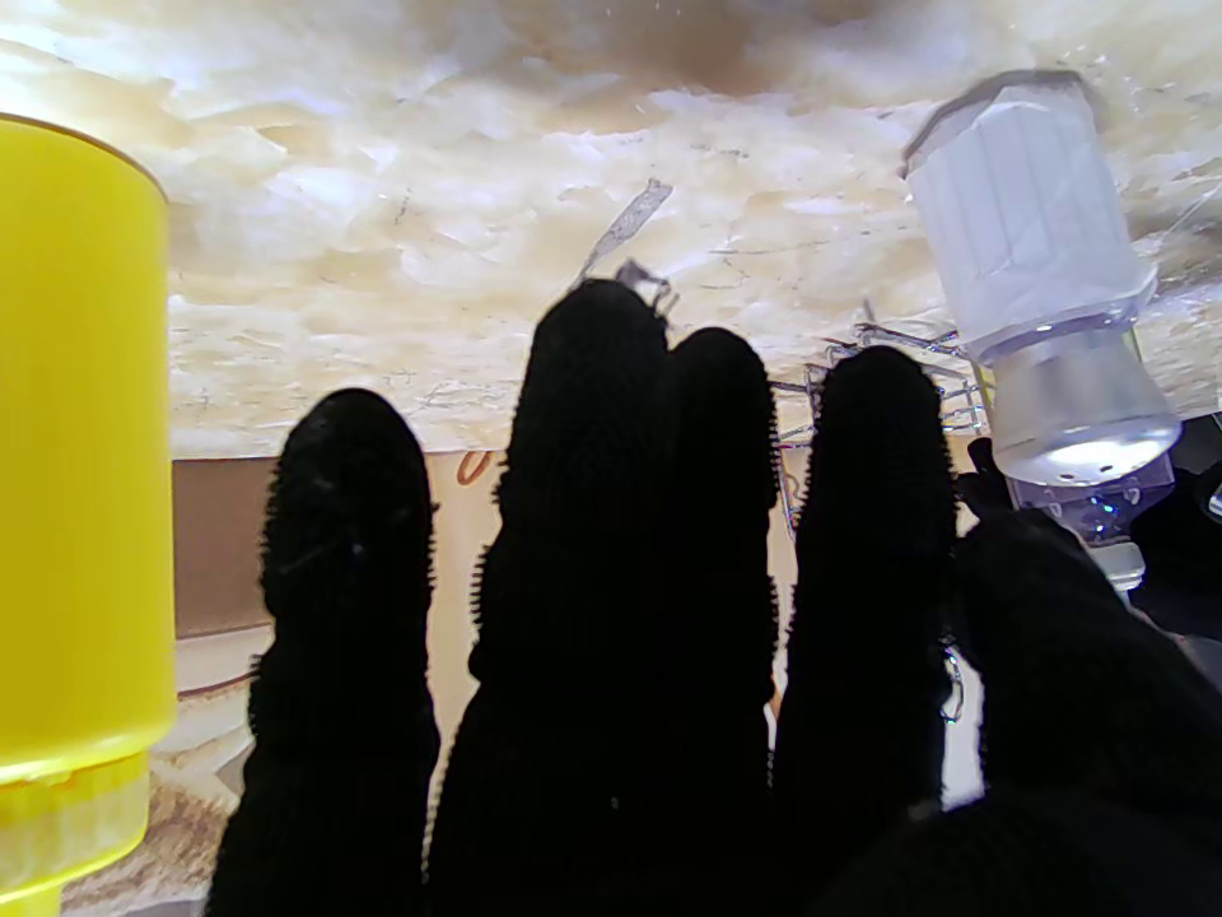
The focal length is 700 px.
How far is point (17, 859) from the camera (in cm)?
10.5
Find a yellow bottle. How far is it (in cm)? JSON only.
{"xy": [35, 446], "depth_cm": 11.8}
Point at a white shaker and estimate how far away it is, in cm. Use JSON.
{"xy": [1041, 279], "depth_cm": 15.2}
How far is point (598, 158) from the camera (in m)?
0.168
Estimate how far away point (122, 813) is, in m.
0.119
